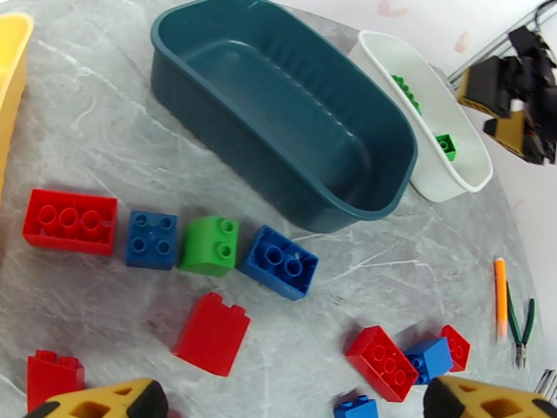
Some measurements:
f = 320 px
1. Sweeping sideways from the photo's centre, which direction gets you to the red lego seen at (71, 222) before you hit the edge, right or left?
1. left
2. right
1.
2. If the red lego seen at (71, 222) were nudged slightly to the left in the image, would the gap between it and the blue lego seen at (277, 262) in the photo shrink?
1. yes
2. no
2.
